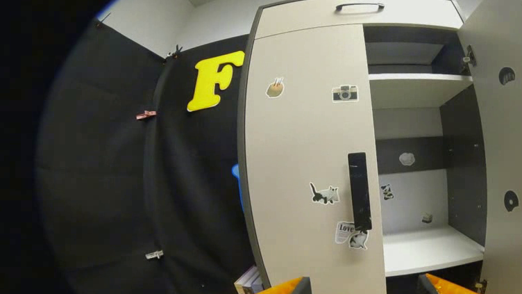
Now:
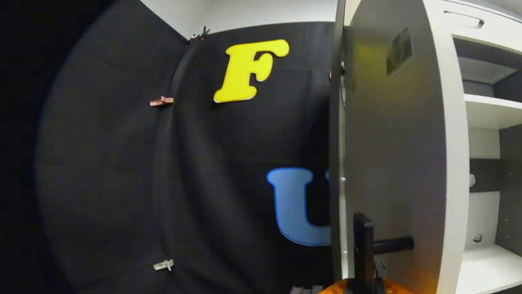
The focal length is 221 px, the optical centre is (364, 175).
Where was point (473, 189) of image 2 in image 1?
[413, 168]
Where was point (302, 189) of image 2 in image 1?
hidden
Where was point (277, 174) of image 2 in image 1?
hidden
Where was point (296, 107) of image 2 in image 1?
hidden
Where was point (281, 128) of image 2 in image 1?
hidden
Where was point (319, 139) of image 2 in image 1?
hidden
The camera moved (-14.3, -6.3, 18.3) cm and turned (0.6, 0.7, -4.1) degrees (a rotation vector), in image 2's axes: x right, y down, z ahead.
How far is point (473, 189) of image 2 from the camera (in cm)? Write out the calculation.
Same point in image 1: (413, 168)
Lens distortion: too large to triangulate
Depth ≈ 60.4 cm
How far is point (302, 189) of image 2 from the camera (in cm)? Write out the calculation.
Same point in image 1: hidden, so can't triangulate
Depth ≈ 70.5 cm
